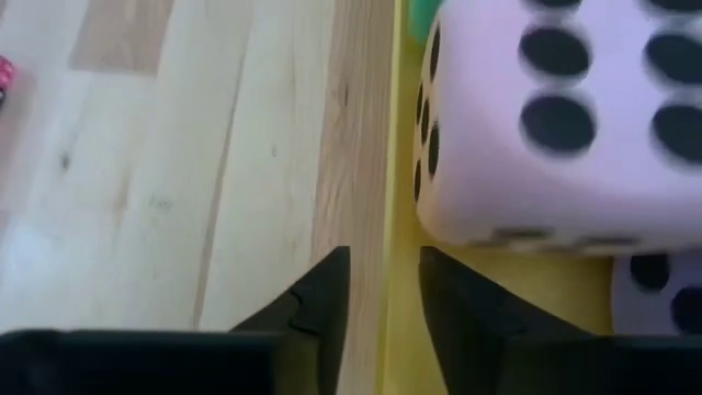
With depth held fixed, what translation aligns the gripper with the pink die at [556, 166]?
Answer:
right by 1.4 in, then up by 1.4 in
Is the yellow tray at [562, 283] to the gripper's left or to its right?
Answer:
right
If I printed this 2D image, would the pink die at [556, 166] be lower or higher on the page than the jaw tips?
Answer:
higher
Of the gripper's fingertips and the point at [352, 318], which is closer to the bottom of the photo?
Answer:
the point at [352, 318]
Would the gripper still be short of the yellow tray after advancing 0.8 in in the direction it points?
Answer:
yes
